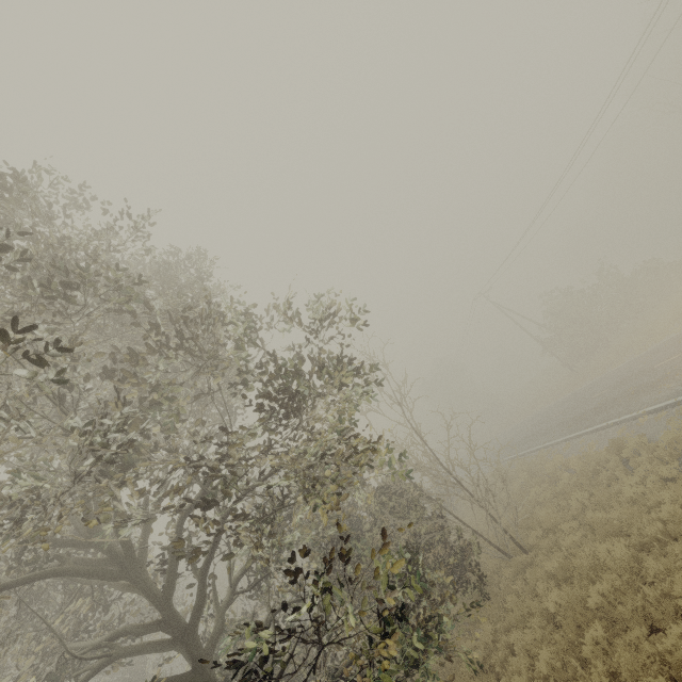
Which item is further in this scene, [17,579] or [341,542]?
[341,542]

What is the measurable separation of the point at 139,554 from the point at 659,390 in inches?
702

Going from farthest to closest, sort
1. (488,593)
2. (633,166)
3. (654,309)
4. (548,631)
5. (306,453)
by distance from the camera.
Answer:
(633,166)
(654,309)
(488,593)
(548,631)
(306,453)

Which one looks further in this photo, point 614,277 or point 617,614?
point 614,277

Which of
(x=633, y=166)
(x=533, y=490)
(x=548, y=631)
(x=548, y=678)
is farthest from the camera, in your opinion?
(x=633, y=166)

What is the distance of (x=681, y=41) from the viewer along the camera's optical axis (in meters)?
34.0

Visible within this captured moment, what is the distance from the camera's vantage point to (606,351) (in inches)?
1163

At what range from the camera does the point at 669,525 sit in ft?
24.0

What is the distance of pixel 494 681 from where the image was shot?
25.5ft

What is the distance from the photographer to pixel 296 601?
26.9 ft

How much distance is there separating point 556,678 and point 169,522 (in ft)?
26.3

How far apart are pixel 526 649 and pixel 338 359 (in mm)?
8281

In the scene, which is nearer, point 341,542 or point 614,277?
point 341,542

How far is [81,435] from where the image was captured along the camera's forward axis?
4230 mm

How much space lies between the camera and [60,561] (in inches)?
245

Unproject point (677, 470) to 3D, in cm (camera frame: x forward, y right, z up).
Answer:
(838, 826, -318)

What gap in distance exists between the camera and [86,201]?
8.22 metres
